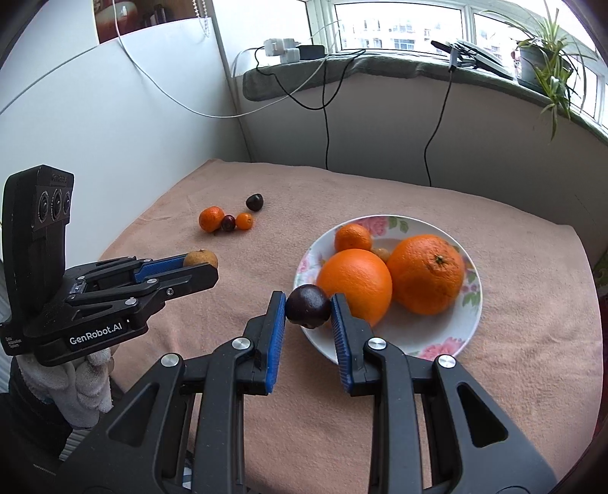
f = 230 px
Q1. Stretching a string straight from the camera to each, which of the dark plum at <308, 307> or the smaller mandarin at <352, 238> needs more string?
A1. the smaller mandarin

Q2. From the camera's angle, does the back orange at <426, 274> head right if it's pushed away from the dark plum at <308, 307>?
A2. yes

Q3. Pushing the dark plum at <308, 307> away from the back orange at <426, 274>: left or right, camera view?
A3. left

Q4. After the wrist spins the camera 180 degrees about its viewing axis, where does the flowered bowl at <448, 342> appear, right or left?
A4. left

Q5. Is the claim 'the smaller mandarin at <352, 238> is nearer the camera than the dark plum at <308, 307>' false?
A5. yes

